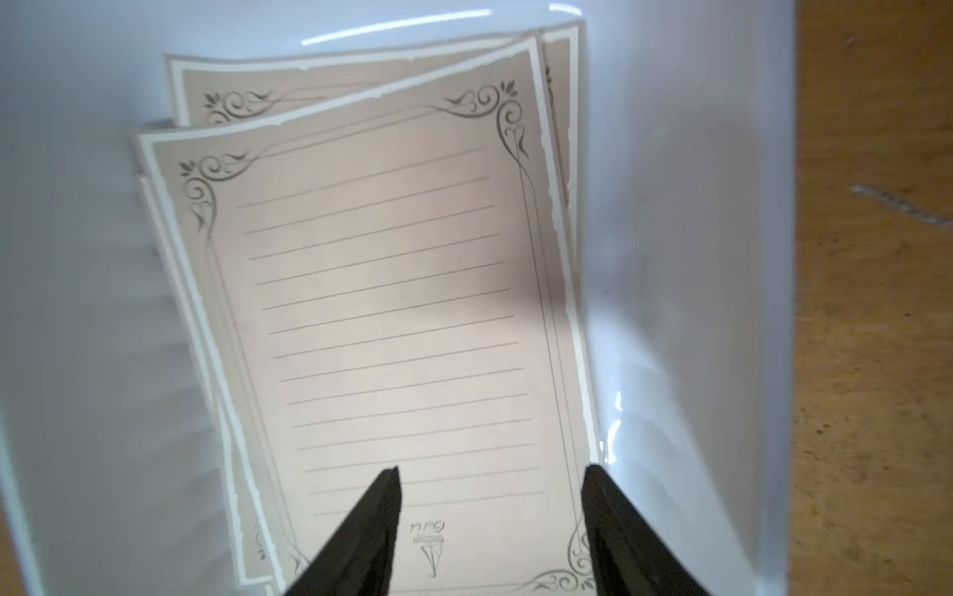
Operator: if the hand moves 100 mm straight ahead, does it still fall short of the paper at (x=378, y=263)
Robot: no
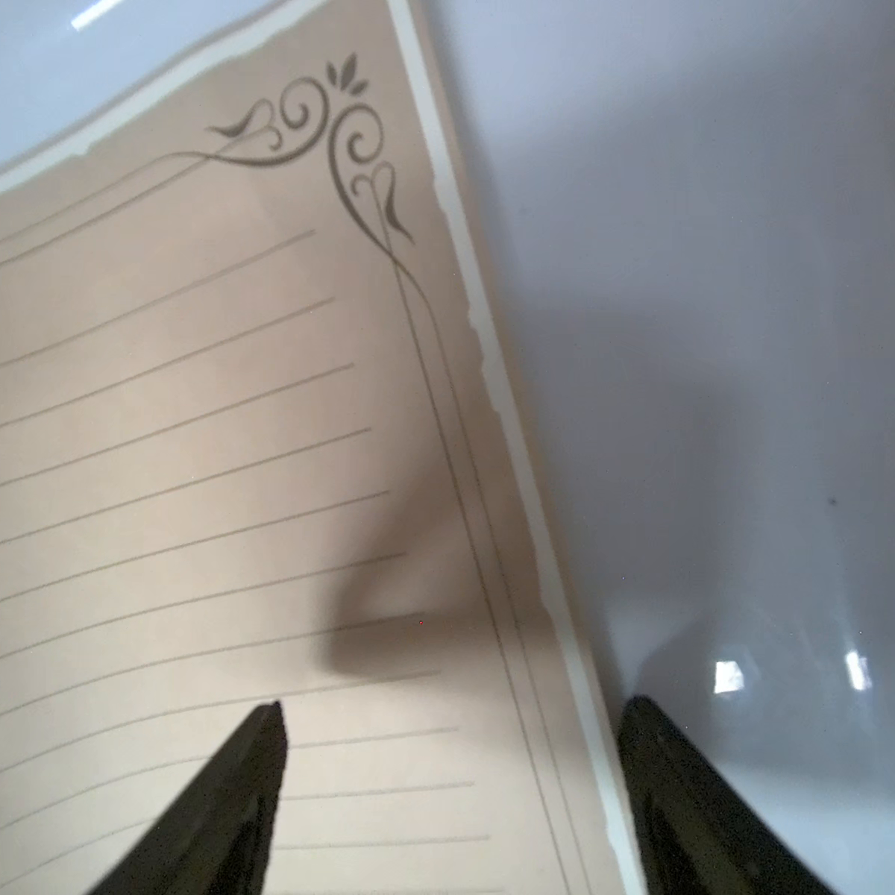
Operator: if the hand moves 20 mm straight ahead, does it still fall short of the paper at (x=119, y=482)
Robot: yes
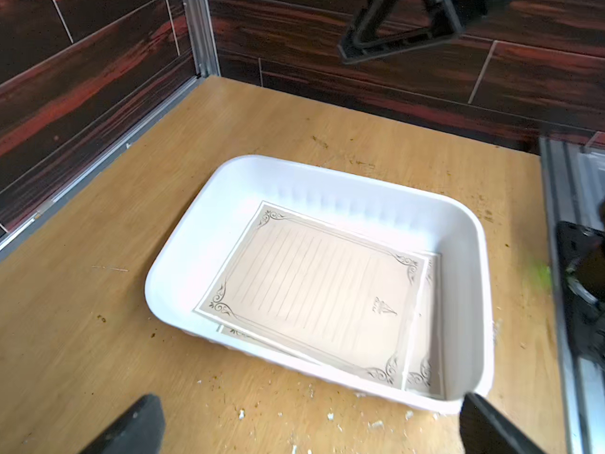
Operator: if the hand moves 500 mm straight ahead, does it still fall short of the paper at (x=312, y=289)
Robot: no
